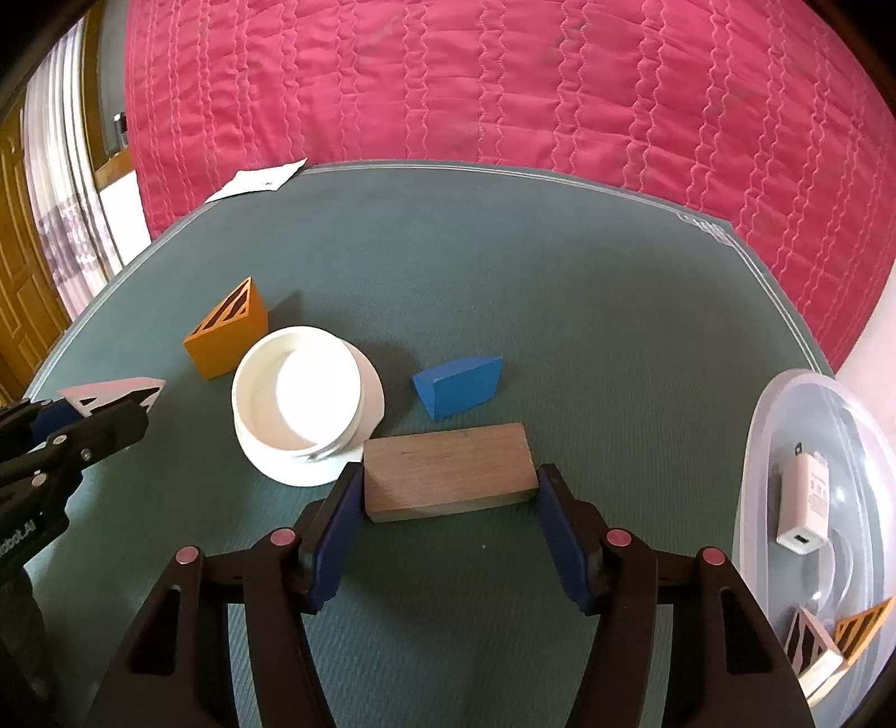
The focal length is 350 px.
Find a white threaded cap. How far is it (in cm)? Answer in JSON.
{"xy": [306, 404], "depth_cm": 11.4}
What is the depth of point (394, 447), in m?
0.12
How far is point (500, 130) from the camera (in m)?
0.36
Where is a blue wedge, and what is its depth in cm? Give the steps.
Pixel: (460, 384)
Endpoints: (418, 400), (501, 372)
Size in the image = sqrt((501 - 418)^2 + (400 - 372)^2) = 88 px
Actual size ≈ 3.6 cm
Distance = focal length * actual size / size in the image = 350 * 3.6 / 88 = 14.3 cm
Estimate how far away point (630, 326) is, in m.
0.19
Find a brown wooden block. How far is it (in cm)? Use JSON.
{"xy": [448, 471], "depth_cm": 11.6}
